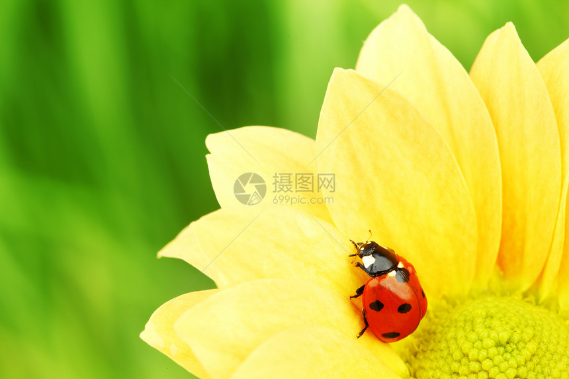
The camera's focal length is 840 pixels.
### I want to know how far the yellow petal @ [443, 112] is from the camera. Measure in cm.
Roughly 5.6 centimetres

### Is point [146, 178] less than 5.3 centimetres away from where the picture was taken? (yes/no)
No

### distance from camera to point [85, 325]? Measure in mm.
Roughly 67 millimetres

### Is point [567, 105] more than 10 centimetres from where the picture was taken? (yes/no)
No

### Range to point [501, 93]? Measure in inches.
Roughly 2.2 inches

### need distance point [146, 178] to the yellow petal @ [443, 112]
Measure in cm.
Roughly 2.5 centimetres

